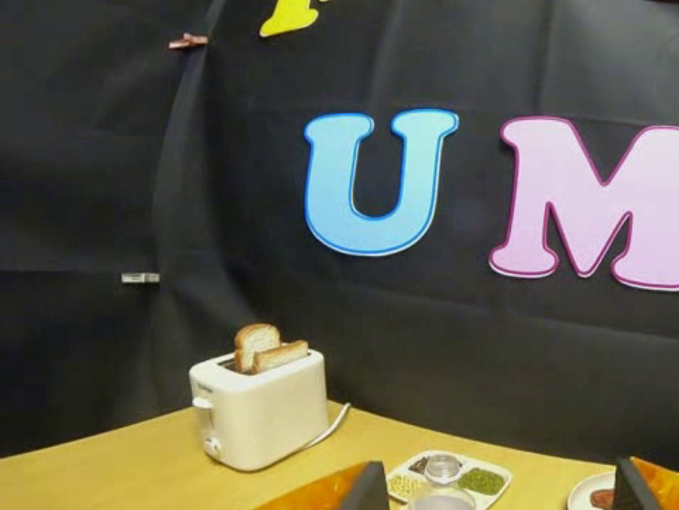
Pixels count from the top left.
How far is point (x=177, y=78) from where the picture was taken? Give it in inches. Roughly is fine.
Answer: Around 47 in.
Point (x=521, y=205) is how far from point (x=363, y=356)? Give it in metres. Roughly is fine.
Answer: Around 0.43 m.
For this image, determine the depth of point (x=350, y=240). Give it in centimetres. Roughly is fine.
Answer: Around 87 cm.
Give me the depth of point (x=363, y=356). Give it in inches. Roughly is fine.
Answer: Around 34 in.
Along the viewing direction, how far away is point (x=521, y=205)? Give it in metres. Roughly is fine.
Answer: Around 0.68 m.
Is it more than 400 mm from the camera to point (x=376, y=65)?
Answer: Yes.
